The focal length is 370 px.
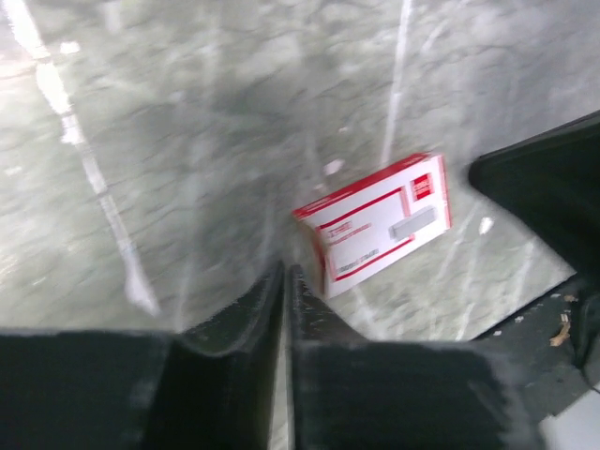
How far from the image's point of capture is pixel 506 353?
0.245m

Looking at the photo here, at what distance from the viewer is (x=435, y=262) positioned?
193mm

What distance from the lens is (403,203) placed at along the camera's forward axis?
6.23 inches

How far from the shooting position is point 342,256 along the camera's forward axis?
15.1 centimetres

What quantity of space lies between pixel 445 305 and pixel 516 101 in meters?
0.115

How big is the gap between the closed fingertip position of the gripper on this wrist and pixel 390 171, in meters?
0.062

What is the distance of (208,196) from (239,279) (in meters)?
0.036

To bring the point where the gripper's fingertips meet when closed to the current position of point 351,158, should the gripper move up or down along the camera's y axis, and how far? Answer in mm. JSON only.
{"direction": "up", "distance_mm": 46}

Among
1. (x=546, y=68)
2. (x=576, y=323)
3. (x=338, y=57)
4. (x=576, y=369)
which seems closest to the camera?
(x=338, y=57)

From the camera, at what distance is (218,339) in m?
0.074

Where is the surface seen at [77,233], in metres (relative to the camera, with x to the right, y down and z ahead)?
(-0.071, 0.002, 0.117)

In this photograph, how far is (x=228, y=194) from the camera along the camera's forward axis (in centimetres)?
13.6

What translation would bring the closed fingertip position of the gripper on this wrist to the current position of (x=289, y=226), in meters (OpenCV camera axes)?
(0.002, -0.018, 0.001)

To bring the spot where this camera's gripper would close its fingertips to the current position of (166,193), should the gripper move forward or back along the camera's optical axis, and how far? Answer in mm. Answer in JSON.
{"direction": "back", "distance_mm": 23}

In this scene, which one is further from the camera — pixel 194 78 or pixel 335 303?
pixel 335 303

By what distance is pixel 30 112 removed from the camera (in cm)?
10.4

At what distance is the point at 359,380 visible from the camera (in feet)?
0.104

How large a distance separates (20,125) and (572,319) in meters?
0.343

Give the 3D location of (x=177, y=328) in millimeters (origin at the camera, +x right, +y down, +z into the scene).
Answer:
(-47, 39, 141)

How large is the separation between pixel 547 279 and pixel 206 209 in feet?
0.774

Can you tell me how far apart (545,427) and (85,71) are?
0.384m

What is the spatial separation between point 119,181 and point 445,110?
0.467 feet

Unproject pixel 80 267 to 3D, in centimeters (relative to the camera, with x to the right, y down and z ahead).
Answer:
(-7.2, 1.3, 12.0)

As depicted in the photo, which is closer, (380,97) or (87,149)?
(87,149)

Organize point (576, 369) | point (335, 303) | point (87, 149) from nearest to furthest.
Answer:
point (87, 149)
point (335, 303)
point (576, 369)

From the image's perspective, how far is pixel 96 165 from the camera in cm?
11.5

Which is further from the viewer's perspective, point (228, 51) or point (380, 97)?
point (380, 97)
